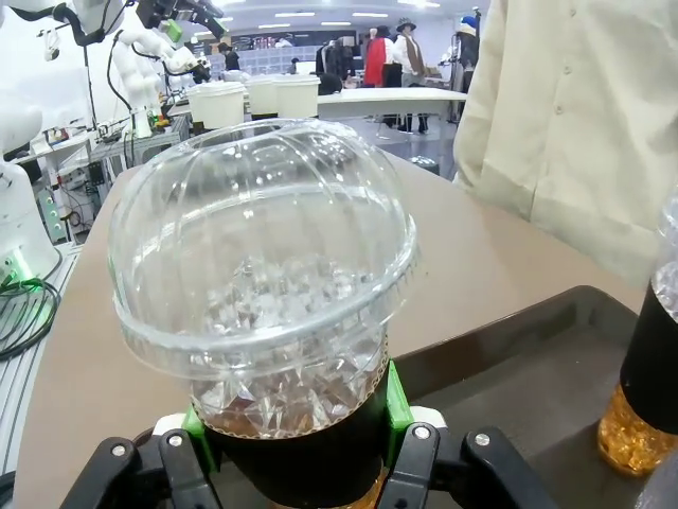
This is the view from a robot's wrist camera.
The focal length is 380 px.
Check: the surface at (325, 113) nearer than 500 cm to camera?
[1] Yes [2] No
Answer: 1
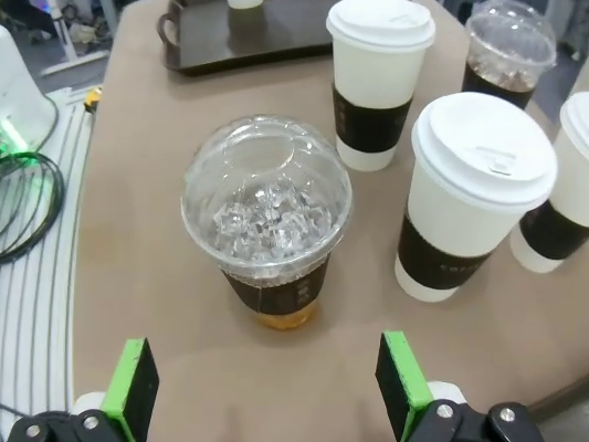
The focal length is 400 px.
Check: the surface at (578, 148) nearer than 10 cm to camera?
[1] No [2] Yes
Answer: 1
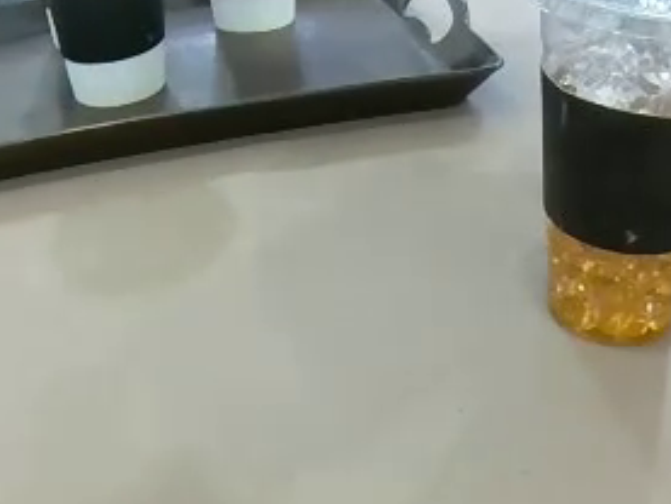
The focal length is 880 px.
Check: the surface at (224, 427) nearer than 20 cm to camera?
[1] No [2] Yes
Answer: 1
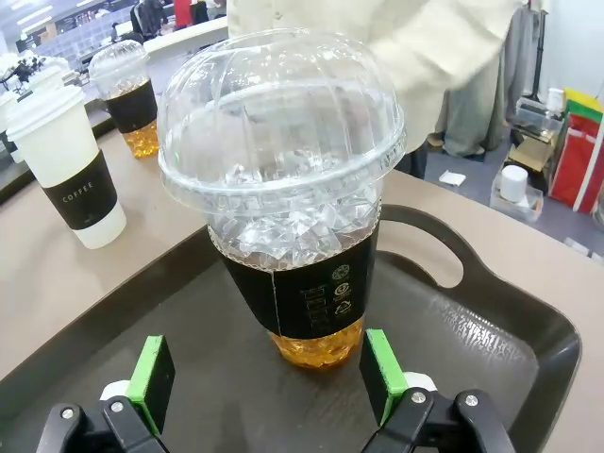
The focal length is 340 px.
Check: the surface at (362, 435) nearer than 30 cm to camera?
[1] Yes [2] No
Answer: 1
